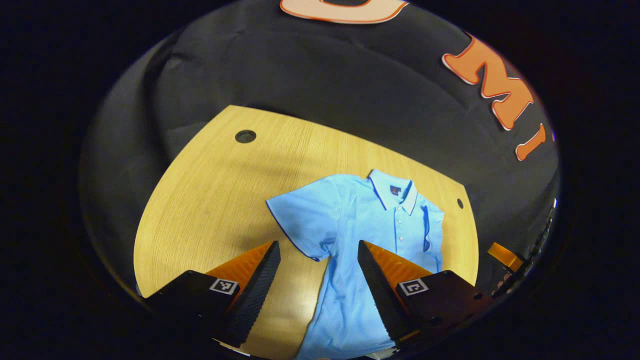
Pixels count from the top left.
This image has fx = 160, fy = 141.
### I want to know how far the point at column 429, row 97 is from the camera. Give it in centimetres.
27.8 centimetres.

### What's the range from the camera to the wooden table at pixel column 210, row 200 in centimetres?
25.9 centimetres.

### depth of the point at column 324, row 281
Give it in centimetres.
23.5 centimetres.

### How far away does the light blue polo shirt at pixel column 370, row 235 sit from the point where this was shot in centimetres?
30.6 centimetres.

### In this picture, how far from the camera is the point at column 379, row 263 in centimetres?
10.3 centimetres.

### How far does the point at column 295, row 98 lie from the point of view of this shot in centimetres?
37.9 centimetres.

### Looking at this photo, what's the depth of the point at column 384, row 149 in centimetres?
49.6 centimetres.

### Give me the range from the camera to the point at column 411, row 83. Give it in centimetres.
26.1 centimetres.

